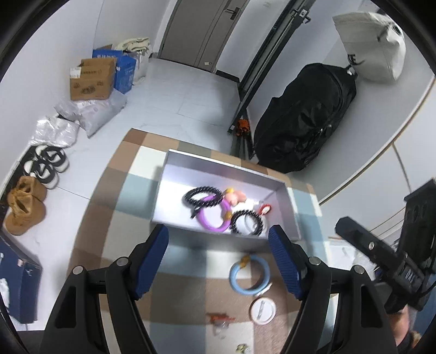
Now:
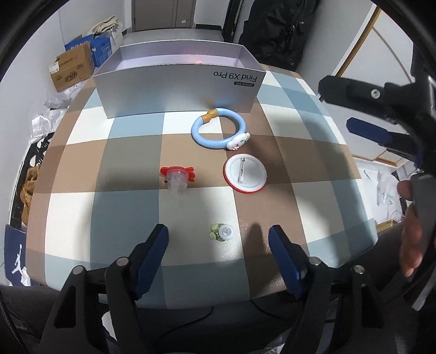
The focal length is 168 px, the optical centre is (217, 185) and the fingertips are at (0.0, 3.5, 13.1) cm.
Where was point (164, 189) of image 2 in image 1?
[209, 325]
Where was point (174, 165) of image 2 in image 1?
[216, 310]
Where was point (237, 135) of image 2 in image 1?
[263, 285]
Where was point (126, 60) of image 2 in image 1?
[169, 165]
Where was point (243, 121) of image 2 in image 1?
[268, 271]
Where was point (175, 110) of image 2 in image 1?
[215, 249]
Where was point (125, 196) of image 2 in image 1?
[179, 330]
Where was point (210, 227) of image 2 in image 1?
[237, 347]
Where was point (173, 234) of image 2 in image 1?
out of view
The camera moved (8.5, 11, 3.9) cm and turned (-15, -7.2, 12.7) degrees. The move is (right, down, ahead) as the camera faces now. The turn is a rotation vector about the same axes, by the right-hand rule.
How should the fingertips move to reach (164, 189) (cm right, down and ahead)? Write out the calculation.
Match in image 1: (209, 325)
Lens distortion: too large to triangulate
Depth by eye ≈ 13.6 cm
Right of the camera = (x − centre x) × depth ÷ focal length = (164 − 217) × 13.6 ÷ 168 = -4.3 cm
Down from the camera = (y − centre y) × depth ÷ focal length = (189 − 185) × 13.6 ÷ 168 = 0.3 cm
From the fingertips = (right, down, depth) − fingertips = (-4.3, 0.3, 13.6) − (0.0, 3.5, 13.1) = (-4.3, -3.2, 0.5) cm
Between the fingers? no
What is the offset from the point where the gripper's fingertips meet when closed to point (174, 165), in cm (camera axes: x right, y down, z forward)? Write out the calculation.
Match in image 1: (216, 310)
Lens distortion: too large to triangulate
Depth by eye ≈ 14.7 cm
Right of the camera = (x − centre x) × depth ÷ focal length = (174 − 217) × 14.7 ÷ 168 = -3.8 cm
Down from the camera = (y − centre y) × depth ÷ focal length = (165 − 185) × 14.7 ÷ 168 = -1.8 cm
From the fingertips = (right, down, depth) − fingertips = (-3.8, -1.8, 14.7) − (0.0, 3.5, 13.1) = (-3.8, -5.3, 1.6) cm
Between the fingers? no
